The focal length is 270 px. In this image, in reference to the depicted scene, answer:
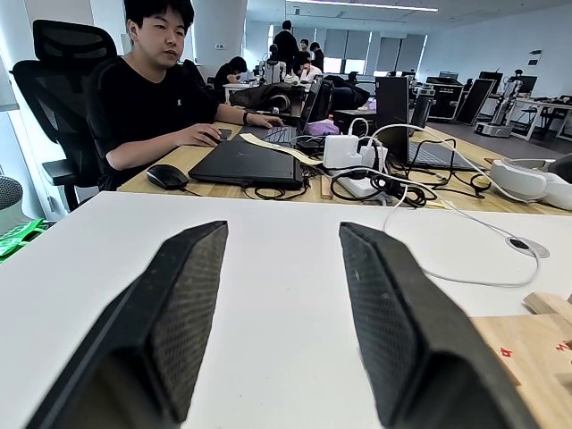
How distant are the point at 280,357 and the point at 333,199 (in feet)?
1.338

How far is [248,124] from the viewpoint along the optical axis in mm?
1323

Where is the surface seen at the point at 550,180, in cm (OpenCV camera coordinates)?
(59.1, -8.9, 59.7)

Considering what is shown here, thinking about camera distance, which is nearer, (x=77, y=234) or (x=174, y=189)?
(x=77, y=234)

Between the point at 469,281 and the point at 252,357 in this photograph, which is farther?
the point at 469,281

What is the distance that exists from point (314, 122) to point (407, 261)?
3.765 ft

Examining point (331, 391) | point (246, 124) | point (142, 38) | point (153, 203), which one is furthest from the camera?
point (246, 124)

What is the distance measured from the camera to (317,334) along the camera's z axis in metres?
0.277

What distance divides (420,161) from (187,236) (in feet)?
3.081

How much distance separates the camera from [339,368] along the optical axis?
0.806 ft

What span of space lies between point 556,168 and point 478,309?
2.196 ft

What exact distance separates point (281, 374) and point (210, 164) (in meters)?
0.577

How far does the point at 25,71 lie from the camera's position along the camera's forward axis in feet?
3.080

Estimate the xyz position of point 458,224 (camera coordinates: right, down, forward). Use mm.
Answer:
(325, 6, 504)

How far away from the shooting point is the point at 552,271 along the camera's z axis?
39.2 centimetres

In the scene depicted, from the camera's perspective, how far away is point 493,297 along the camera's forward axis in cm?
34.1

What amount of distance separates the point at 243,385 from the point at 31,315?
23.9cm

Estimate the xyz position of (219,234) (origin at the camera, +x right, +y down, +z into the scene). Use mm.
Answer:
(-22, 4, 90)

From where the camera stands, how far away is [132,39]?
36.01 inches

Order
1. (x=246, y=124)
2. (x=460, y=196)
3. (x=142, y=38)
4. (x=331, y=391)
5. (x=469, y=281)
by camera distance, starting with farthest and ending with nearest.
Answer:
(x=246, y=124), (x=142, y=38), (x=460, y=196), (x=469, y=281), (x=331, y=391)

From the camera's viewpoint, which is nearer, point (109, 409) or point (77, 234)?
point (109, 409)

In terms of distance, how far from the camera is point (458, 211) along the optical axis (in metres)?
0.558

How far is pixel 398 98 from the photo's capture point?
0.848m
